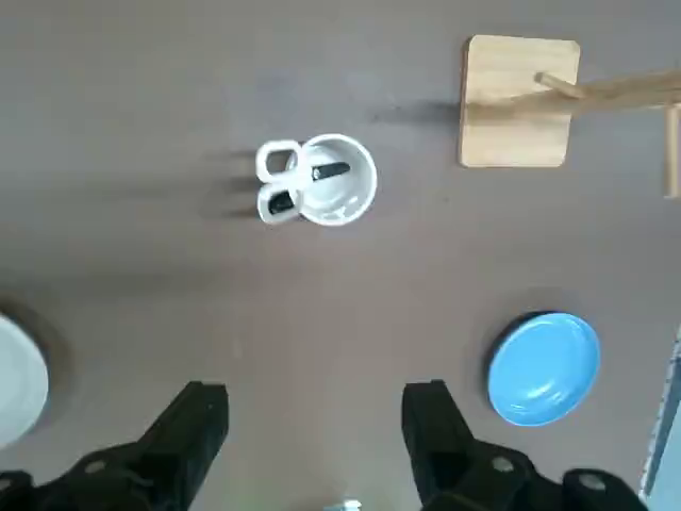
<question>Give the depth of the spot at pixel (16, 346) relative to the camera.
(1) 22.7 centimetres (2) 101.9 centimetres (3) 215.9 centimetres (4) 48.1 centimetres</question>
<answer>4</answer>
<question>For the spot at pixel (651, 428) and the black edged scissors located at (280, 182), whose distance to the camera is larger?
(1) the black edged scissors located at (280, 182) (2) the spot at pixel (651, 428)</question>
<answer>2</answer>
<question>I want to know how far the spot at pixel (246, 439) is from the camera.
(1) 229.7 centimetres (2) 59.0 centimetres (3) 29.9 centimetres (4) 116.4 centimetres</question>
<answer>2</answer>
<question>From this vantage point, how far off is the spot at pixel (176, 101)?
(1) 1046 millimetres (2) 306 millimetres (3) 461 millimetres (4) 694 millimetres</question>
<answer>3</answer>
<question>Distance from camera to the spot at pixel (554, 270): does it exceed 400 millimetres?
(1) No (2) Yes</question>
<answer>2</answer>
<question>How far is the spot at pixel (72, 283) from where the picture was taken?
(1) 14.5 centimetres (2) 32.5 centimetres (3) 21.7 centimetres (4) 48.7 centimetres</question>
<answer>4</answer>
